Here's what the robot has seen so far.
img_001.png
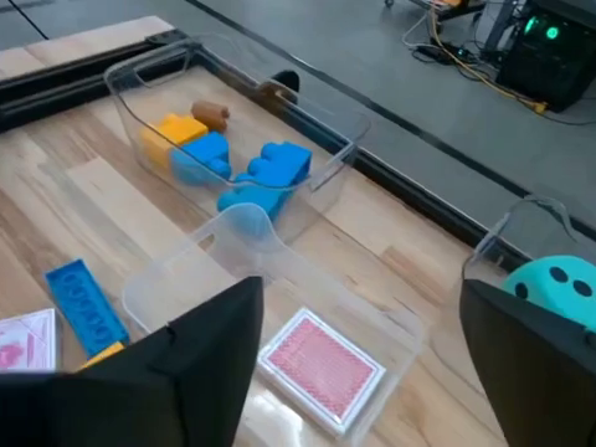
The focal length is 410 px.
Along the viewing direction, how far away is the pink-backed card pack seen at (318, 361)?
Around 14.1 in.
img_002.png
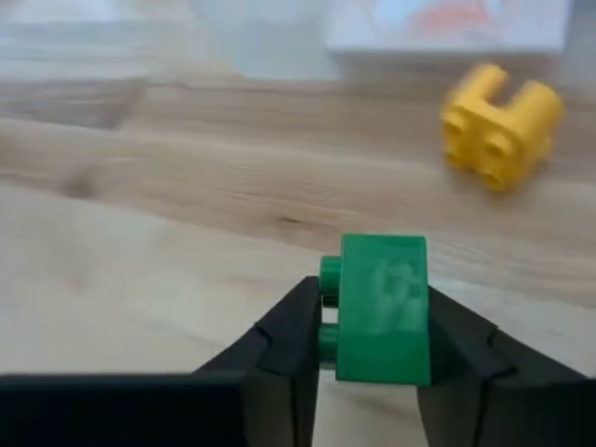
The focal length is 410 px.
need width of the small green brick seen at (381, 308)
Just about 0.8 in.
